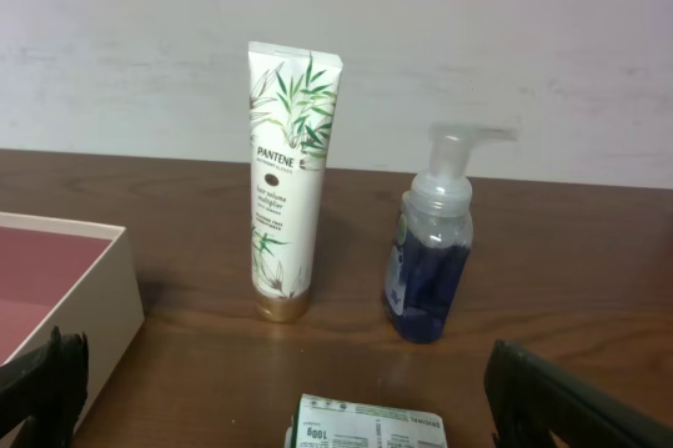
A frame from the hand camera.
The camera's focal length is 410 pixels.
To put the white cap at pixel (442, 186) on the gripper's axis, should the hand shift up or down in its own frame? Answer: down
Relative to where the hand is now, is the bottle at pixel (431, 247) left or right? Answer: right
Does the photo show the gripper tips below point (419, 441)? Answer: no
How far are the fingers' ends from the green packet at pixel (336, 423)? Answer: ~15.7 cm
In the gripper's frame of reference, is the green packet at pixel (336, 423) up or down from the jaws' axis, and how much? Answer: down 12.7 cm
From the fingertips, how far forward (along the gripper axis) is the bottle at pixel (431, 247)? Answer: ~17.9 cm
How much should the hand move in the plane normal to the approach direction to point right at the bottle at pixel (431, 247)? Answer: right 10.1 cm, down 6.3 cm
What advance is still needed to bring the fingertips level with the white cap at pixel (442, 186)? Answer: ~19.2 cm
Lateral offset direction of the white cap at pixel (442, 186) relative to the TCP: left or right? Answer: right
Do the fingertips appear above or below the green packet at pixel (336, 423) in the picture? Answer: above
